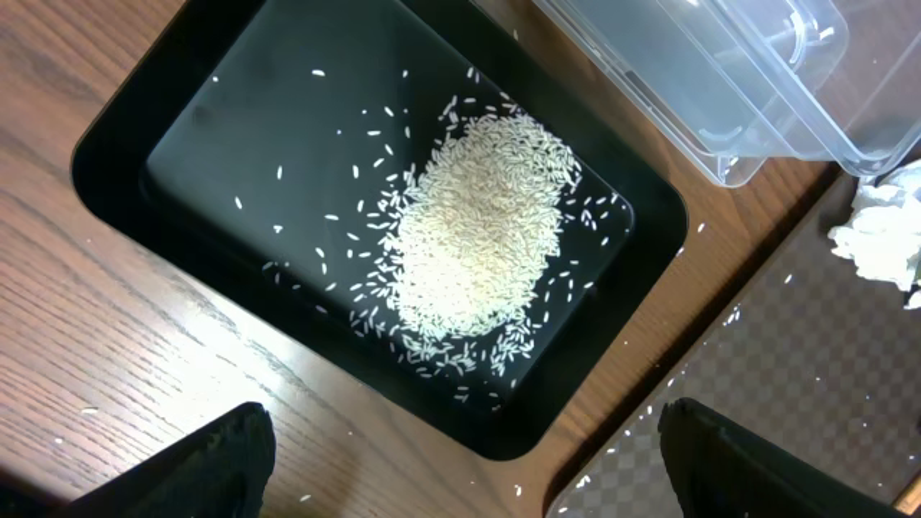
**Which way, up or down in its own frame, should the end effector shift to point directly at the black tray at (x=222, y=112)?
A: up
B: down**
A

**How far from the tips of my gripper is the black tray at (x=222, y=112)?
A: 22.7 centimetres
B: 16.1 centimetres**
A

